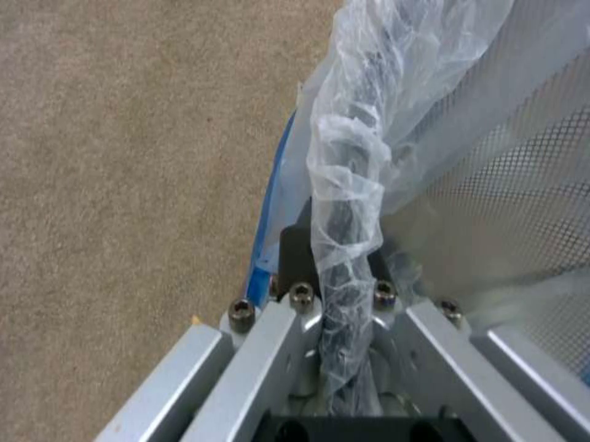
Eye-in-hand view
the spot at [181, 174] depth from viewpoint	339 mm
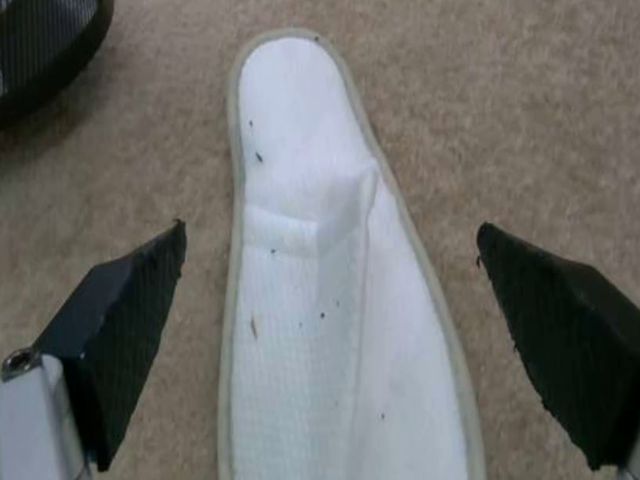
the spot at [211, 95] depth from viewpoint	257 mm
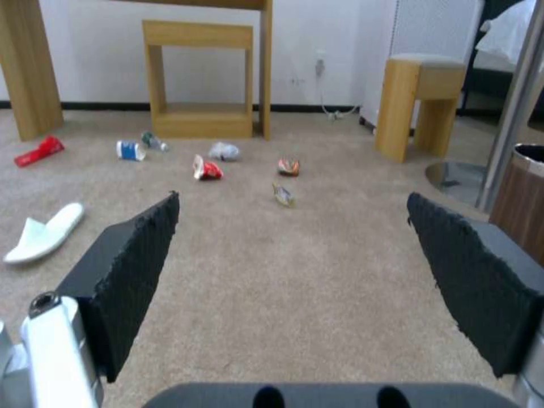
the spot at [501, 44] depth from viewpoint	2028 mm
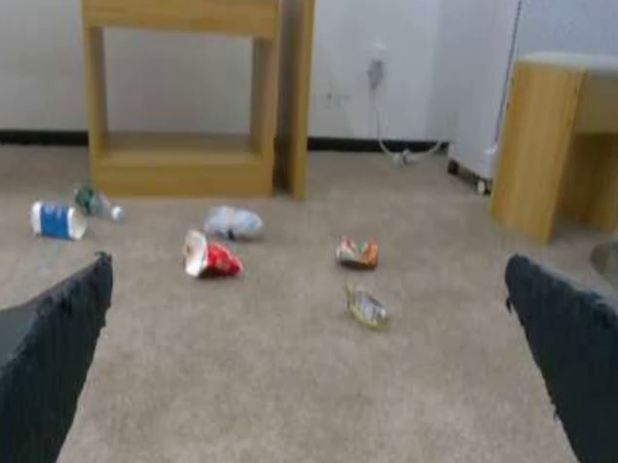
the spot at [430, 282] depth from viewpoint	1162 mm
